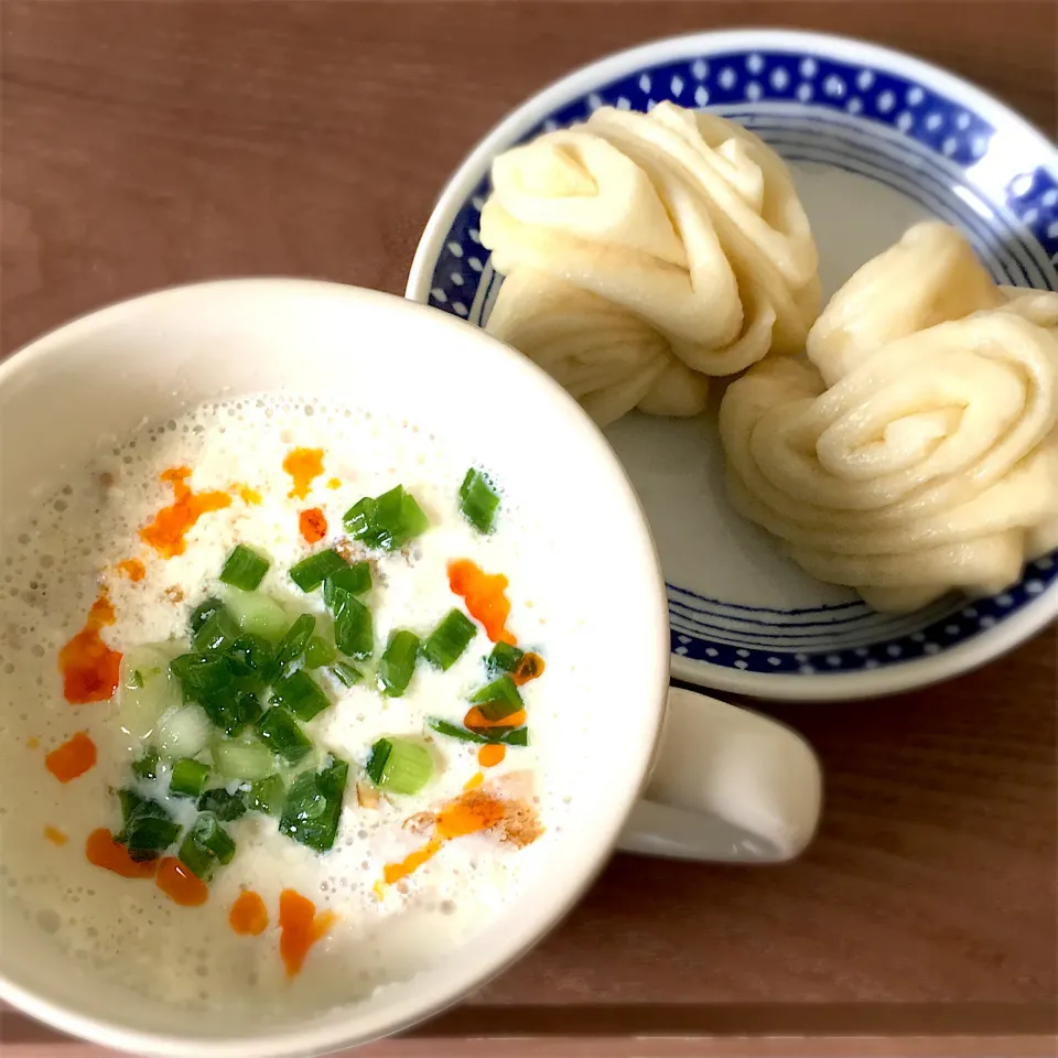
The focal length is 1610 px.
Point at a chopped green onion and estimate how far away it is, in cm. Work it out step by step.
Pixel: (482, 734)
Edges: (428, 724), (528, 738)
Size in pixels = √((528 − 428)² + (738 − 724)²) = 101 px
True size ≈ 1.6 cm
Distance from the camera = focal length × true size / size in pixels = 1610 × 1.6 / 101 = 25.5 cm
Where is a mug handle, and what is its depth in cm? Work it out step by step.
Pixel: (725, 788)
Edges: (644, 792), (820, 781)
Size in pixels = √((820 − 644)² + (792 − 781)²) = 176 px
True size ≈ 2.7 cm
Distance from the camera = focal length × true size / size in pixels = 1610 × 2.7 / 176 = 24.7 cm
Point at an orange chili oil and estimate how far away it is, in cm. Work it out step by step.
Pixel: (90, 659)
Edges: (83, 704), (101, 592)
Size in pixels = √((101 − 83)² + (704 − 592)²) = 113 px
True size ≈ 1.8 cm
Distance from the camera = focal length × true size / size in pixels = 1610 × 1.8 / 113 = 25.6 cm
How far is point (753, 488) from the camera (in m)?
0.32
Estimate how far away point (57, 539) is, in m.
0.26
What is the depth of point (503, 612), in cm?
25.6
